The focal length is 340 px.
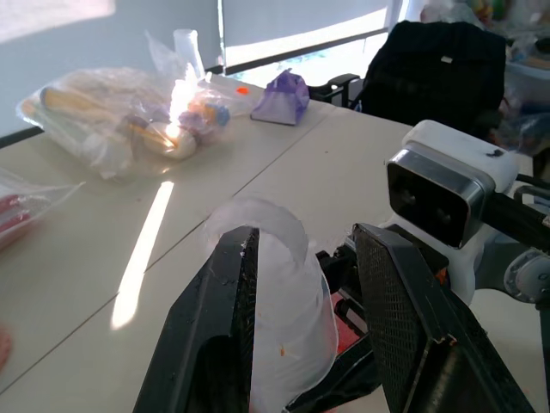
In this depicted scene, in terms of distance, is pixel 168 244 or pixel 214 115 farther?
pixel 214 115

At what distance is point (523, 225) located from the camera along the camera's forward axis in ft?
0.424

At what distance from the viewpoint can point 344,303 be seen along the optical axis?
186 millimetres

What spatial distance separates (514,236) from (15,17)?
2.750 feet

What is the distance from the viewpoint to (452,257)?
0.586 feet

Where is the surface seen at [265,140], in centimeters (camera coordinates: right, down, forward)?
(-1.2, -11.9, 61.5)

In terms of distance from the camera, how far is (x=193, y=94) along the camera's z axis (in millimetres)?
558

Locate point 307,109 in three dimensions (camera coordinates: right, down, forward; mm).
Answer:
(75, -209, 730)

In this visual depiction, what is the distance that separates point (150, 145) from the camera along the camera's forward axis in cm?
50.8

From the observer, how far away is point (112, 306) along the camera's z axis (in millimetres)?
333

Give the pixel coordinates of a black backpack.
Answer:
[448,69]

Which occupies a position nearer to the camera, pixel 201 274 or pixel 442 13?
pixel 201 274

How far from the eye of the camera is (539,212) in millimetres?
129

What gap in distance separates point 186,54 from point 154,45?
65 millimetres

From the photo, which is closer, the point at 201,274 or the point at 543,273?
the point at 201,274

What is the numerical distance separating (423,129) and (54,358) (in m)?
0.335

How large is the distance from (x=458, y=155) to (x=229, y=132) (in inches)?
20.75

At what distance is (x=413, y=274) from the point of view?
7.2 cm
